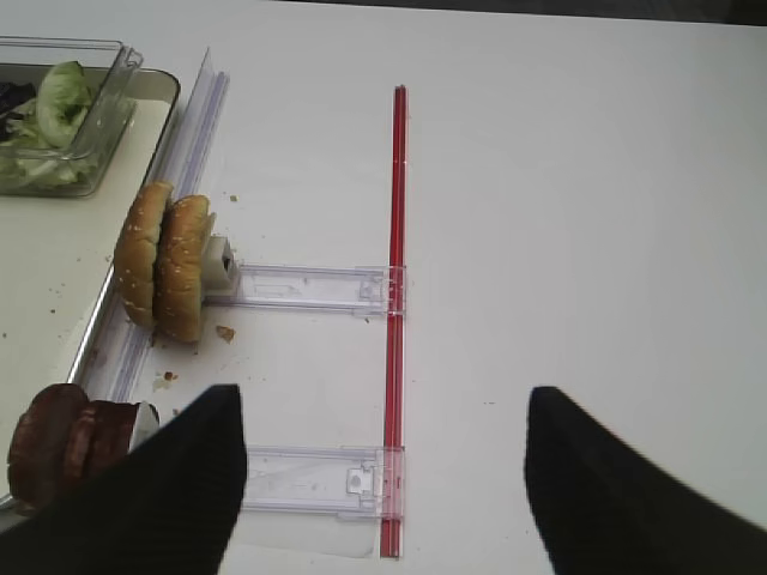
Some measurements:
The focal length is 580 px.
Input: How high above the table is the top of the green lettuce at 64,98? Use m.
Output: 0.05 meters.
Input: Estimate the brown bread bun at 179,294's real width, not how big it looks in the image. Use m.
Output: 0.02 meters.
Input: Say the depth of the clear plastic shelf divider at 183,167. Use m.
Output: 0.47 meters.
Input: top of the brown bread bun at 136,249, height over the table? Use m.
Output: 0.09 meters.
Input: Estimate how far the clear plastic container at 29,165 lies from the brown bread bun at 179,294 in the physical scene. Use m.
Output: 0.20 meters.
